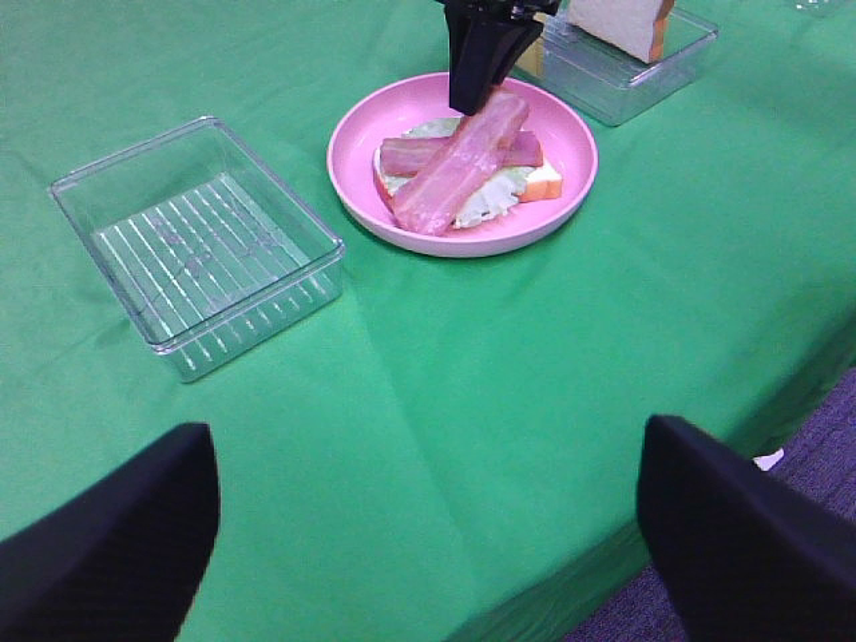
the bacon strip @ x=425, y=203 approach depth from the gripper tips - 0.376 metres
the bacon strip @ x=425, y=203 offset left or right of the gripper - right by 0.006 metres
